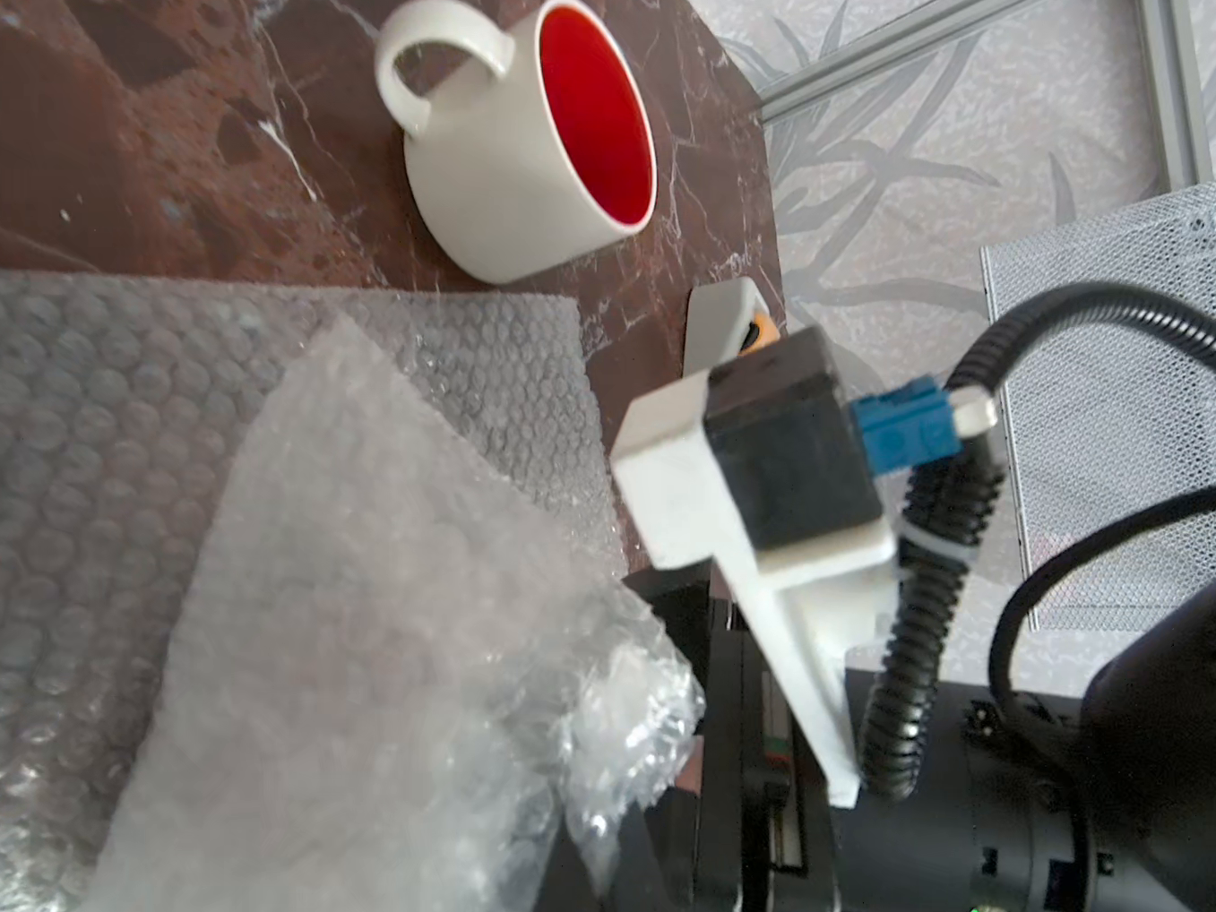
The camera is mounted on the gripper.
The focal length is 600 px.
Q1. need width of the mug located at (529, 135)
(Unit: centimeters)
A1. 10.7

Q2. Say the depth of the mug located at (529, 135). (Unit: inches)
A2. 8.7

